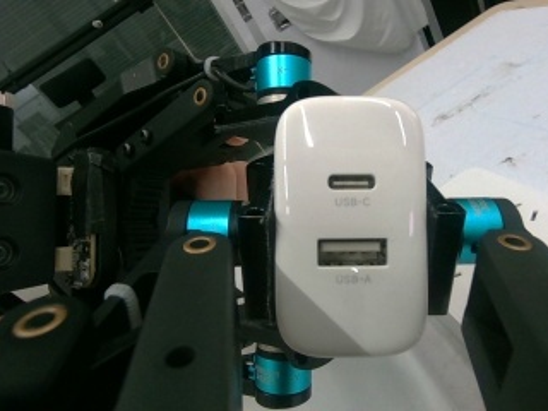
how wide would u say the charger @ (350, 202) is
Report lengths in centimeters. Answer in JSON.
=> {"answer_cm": 3.3}
